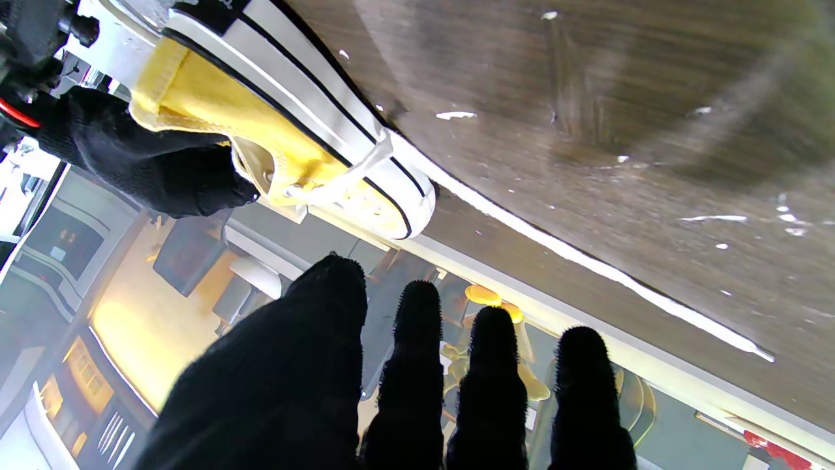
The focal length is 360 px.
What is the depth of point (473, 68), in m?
0.123
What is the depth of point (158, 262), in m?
0.777
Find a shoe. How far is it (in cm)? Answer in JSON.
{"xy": [317, 154], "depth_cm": 19.1}
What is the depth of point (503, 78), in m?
0.119
